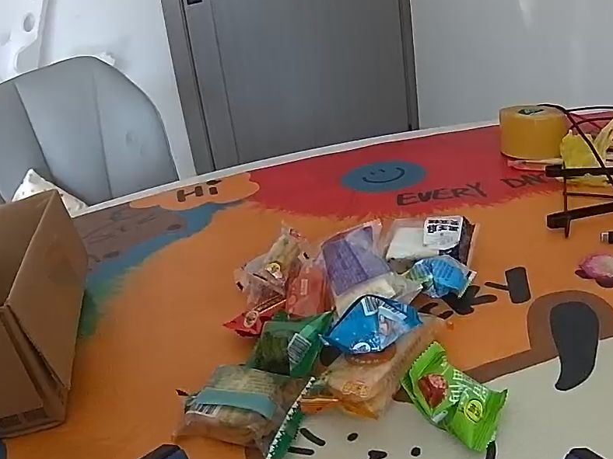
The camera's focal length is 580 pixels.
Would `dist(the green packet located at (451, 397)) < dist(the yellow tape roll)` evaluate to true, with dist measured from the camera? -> yes
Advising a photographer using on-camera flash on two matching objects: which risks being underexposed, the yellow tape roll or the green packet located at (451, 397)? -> the yellow tape roll
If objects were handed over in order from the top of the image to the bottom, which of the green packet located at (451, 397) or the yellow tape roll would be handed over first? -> the yellow tape roll
